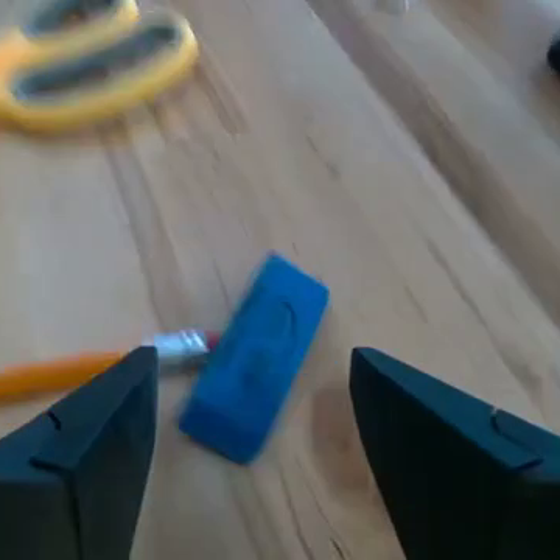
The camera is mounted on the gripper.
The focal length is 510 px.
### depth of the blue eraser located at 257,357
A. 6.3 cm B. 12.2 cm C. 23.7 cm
B.

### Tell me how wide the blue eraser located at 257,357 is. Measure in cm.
2.0 cm

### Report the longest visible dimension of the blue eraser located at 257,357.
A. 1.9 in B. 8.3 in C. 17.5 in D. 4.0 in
A.

